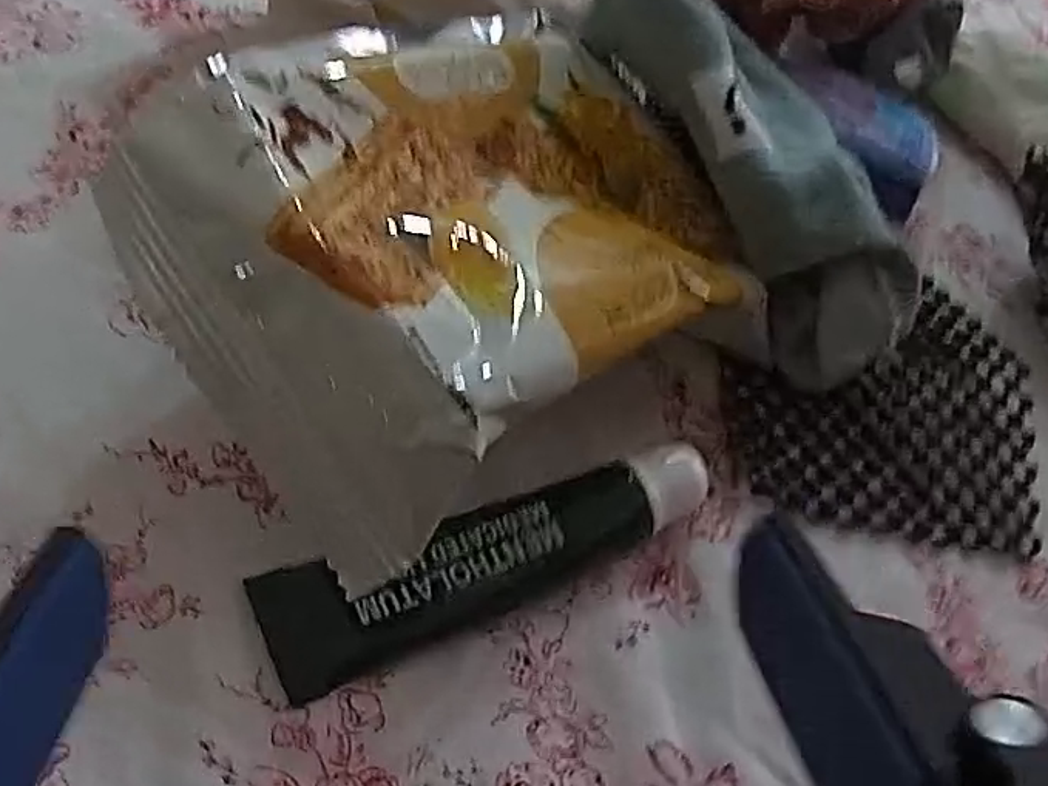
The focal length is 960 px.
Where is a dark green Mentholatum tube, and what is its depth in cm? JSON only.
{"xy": [479, 586], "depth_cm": 15.0}
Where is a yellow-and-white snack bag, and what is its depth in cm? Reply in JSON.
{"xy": [417, 238], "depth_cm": 15.1}
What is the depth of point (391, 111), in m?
0.17
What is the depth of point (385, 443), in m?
0.13
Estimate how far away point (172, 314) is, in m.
0.14
